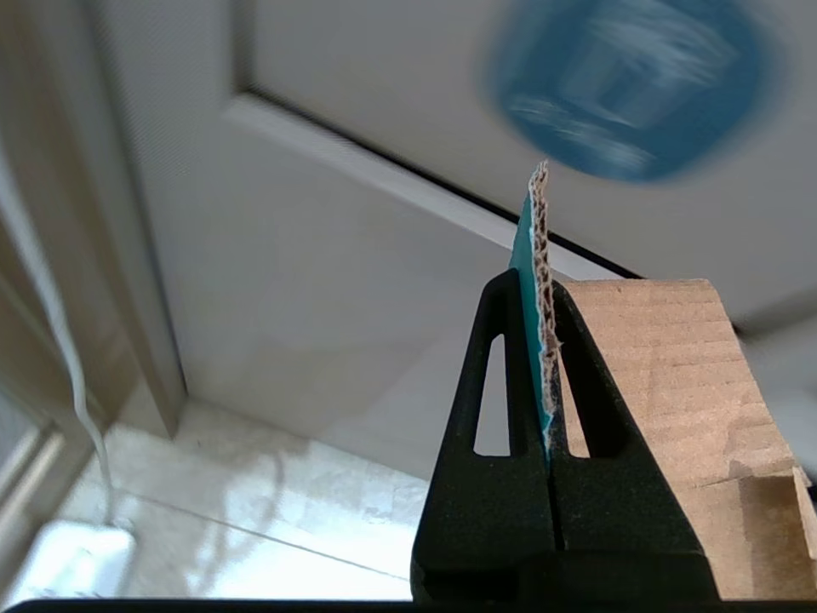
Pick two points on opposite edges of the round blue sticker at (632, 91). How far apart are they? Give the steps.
True size ≈ 9.8 cm
Opposite edges: (494, 91), (761, 91)
Size in the image = 761 - 494 = 267 px
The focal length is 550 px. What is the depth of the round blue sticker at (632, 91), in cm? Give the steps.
Distance = focal length * true size / size in the image = 550 * 9.8 / 267 = 20.2 cm
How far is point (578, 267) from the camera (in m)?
0.290
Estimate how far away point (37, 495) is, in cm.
63.8
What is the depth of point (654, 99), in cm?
20.4
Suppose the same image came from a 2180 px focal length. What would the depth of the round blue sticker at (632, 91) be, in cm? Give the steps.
Distance = focal length * true size / size in the image = 2180 * 9.8 / 267 = 80.0 cm
